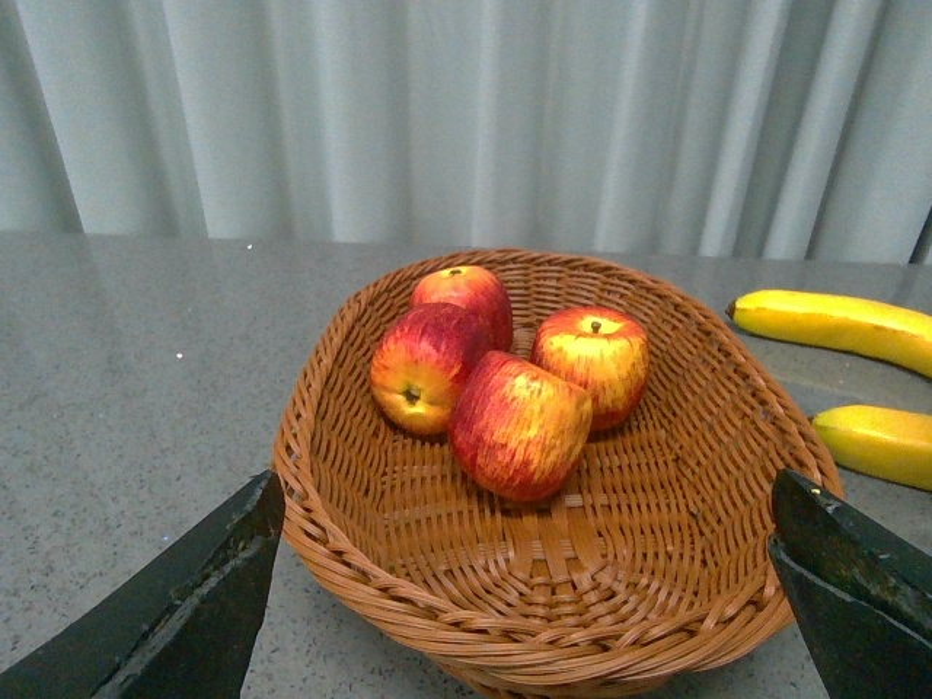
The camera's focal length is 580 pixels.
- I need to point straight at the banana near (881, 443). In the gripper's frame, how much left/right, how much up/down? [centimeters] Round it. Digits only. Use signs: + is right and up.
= [22, -13]
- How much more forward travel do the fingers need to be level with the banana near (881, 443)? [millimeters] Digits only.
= 176
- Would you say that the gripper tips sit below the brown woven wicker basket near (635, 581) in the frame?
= no
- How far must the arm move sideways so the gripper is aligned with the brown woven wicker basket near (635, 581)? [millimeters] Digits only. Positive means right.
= 65
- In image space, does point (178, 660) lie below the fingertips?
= yes
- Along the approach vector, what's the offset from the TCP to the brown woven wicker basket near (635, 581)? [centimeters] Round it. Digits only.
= 9
